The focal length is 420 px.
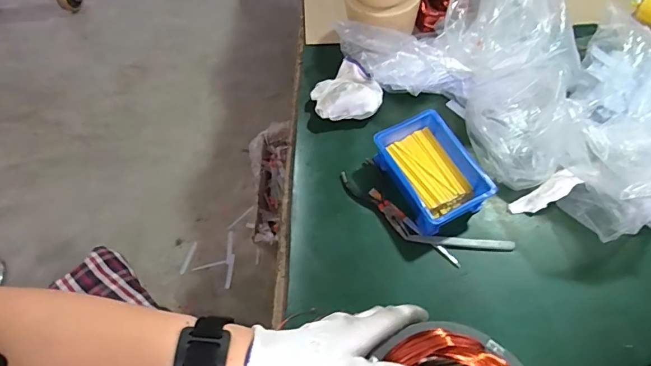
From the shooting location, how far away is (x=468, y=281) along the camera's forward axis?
1.747 ft

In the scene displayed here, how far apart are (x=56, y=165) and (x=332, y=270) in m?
1.595

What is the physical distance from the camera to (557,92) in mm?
593

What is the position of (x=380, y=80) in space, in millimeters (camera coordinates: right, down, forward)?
(85, -158, 655)

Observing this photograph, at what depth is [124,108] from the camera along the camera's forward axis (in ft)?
6.107

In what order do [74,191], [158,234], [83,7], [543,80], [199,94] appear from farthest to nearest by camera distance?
[83,7] > [199,94] > [74,191] > [158,234] > [543,80]

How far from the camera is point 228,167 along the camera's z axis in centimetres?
157.0

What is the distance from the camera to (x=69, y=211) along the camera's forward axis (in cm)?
159.0

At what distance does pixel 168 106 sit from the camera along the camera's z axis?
72.22 inches

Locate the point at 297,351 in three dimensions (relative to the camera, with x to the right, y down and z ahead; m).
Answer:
(-0.020, 0.122, 0.305)

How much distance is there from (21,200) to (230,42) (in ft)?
3.444

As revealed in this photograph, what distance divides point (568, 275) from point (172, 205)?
1.325 metres

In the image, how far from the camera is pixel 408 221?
55.9cm

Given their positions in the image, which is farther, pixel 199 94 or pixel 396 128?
pixel 199 94

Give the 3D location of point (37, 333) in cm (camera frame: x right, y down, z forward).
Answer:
(-19.0, 9.9, 27.8)

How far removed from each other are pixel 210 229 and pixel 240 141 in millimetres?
353

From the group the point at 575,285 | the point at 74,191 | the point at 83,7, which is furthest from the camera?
the point at 83,7

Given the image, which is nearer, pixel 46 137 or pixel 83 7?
pixel 46 137

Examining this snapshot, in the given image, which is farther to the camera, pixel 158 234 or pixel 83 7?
pixel 83 7

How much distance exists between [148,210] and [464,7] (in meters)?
1.271

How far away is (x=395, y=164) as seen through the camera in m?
0.582

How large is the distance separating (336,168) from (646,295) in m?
0.415

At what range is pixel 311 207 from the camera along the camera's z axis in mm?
584
